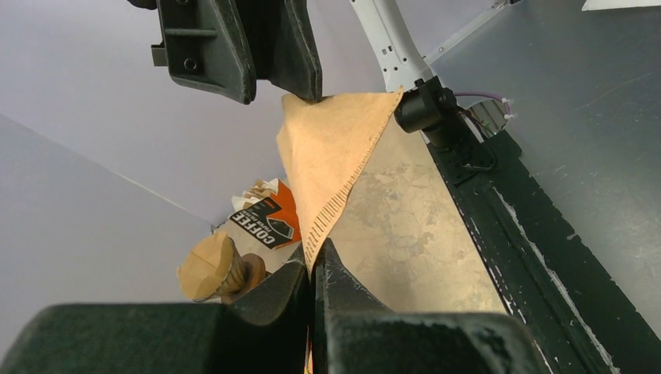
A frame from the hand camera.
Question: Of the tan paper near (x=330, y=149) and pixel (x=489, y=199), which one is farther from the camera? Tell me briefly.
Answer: Looks like pixel (x=489, y=199).

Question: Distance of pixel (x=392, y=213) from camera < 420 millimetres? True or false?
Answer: False.

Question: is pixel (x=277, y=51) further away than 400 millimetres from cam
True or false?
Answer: False.

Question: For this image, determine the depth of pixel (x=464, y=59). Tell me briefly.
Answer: Close to 699 millimetres.

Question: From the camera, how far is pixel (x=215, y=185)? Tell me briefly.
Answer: About 1005 millimetres from the camera.

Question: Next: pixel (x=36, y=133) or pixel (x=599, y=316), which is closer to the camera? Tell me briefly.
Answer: Pixel (x=599, y=316), I think.

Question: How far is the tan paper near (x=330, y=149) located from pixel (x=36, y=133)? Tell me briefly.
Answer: It comes to 1019 millimetres.

